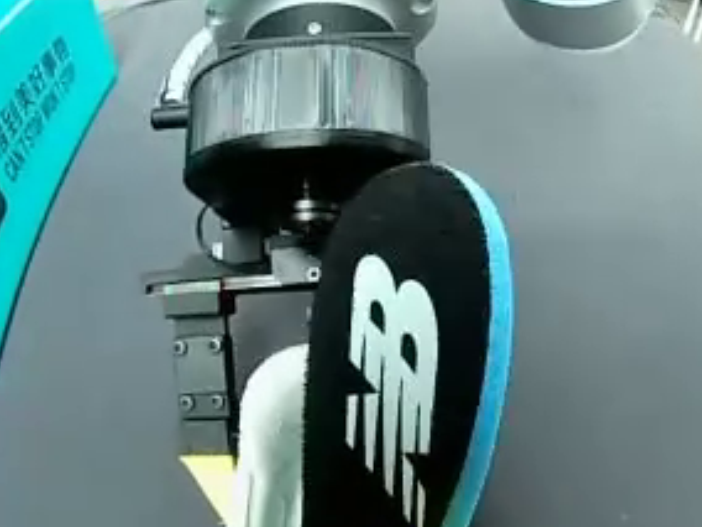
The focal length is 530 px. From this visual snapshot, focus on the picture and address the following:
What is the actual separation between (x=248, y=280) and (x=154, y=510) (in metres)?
0.127

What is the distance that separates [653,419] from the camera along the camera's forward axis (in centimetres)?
23.1

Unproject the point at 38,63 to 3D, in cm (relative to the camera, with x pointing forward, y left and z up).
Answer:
(33.0, 24.4, 16.0)

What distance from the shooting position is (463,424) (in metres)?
0.087

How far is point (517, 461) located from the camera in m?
0.225

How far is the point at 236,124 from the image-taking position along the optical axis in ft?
0.384

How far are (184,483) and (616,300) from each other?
258 millimetres

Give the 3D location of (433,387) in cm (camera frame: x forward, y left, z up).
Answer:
(9.4, -1.5, -2.3)

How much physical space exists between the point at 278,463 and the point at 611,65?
1.605 feet

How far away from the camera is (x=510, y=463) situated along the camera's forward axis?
0.736ft

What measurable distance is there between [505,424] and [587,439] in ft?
0.141

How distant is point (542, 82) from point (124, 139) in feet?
1.173

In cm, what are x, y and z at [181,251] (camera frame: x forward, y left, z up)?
(31.8, 10.7, 1.0)

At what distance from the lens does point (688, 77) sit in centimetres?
44.9

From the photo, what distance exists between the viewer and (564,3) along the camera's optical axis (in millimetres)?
236

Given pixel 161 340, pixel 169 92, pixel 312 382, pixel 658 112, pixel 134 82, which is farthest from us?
pixel 134 82

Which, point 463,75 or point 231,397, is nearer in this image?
point 231,397

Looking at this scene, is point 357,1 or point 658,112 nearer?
point 357,1

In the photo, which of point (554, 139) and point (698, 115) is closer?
point (554, 139)

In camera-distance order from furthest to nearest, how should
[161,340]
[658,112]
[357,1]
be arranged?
1. [658,112]
2. [161,340]
3. [357,1]

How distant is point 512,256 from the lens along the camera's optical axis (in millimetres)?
301

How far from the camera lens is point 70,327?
289 millimetres

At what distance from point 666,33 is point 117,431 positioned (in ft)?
2.250
